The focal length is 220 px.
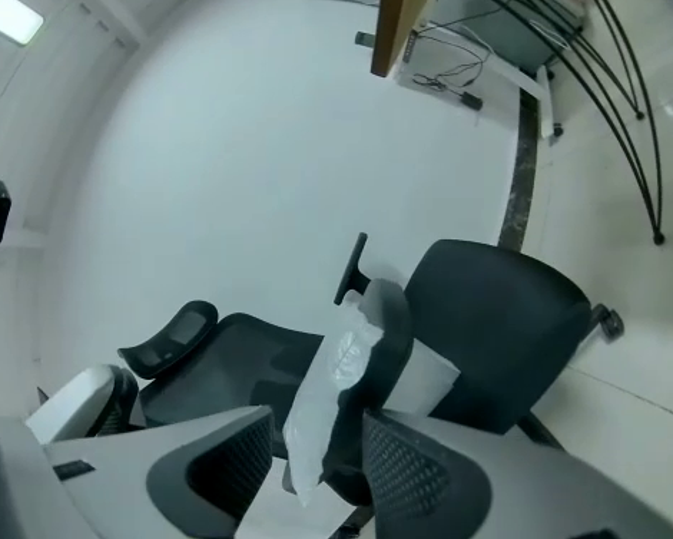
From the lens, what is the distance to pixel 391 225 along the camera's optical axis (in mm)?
772

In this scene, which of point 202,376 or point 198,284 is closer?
point 202,376

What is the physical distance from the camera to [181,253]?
2.542ft

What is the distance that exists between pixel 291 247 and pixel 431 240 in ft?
1.682

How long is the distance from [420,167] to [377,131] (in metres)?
0.217

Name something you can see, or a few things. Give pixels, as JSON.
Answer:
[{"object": "bag", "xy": [331, 379]}]

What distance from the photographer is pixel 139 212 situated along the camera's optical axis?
78.0cm

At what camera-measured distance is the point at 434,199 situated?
775 mm

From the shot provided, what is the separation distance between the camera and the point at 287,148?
0.788m

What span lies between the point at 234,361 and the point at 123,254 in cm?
86.5

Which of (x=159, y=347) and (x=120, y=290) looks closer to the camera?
(x=159, y=347)

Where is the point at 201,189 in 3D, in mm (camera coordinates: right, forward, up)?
(-550, 783, 343)

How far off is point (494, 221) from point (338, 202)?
2.061 feet

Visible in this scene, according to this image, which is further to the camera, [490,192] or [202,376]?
[490,192]

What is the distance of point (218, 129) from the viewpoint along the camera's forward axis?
793 millimetres

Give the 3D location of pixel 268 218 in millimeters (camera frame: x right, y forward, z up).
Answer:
(-250, 777, 193)

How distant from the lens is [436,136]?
0.787 meters

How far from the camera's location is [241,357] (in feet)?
1.718
